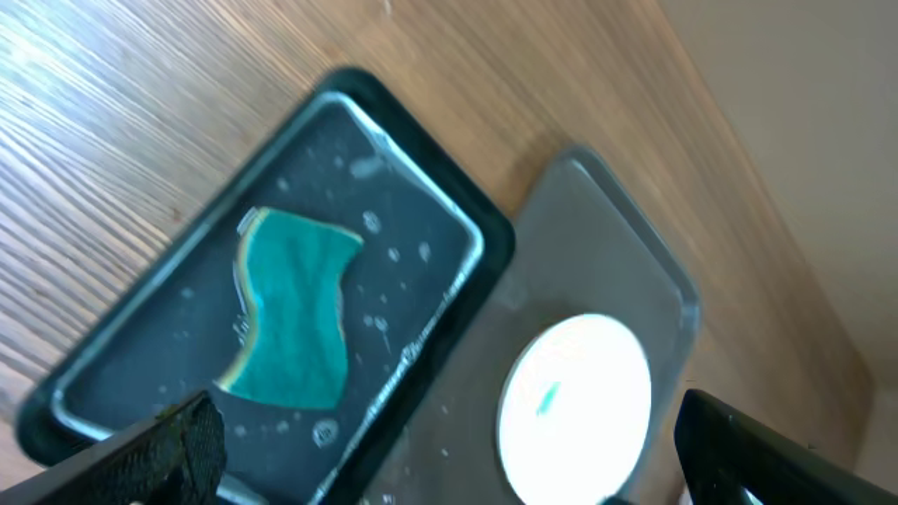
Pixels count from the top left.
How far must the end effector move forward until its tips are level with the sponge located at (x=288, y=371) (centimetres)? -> 16.3 cm
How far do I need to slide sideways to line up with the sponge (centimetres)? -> left: 10.6 cm
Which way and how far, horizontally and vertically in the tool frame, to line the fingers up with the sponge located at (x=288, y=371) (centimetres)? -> left: 10.6 cm, then down: 12.8 cm
